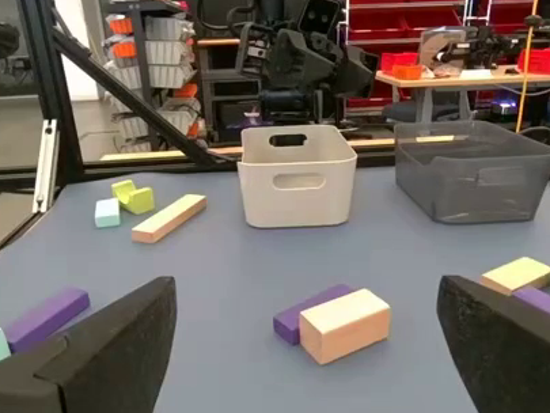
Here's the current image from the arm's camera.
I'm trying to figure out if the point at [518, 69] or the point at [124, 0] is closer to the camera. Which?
the point at [124, 0]
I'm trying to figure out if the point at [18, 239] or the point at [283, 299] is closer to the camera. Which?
the point at [283, 299]
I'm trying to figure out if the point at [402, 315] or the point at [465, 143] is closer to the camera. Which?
the point at [402, 315]
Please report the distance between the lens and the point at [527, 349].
7.5 centimeters
